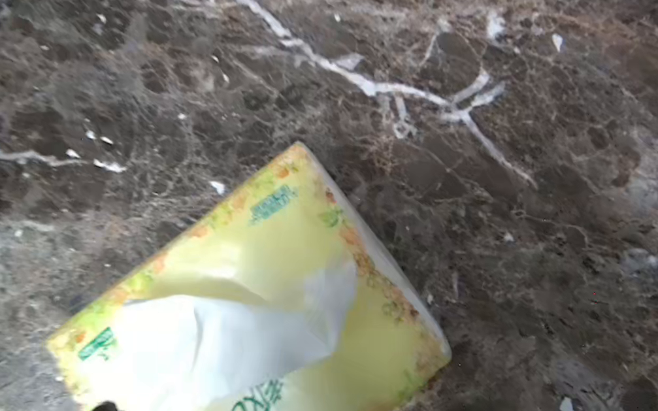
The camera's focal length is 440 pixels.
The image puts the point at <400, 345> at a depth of 6.1 inches.
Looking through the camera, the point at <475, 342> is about 8.2 inches away.
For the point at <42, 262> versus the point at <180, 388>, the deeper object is the point at <42, 262>.
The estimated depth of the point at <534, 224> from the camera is 8.5 inches.
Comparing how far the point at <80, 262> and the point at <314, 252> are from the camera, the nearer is the point at <314, 252>.
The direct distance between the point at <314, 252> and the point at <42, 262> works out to 5.8 inches.
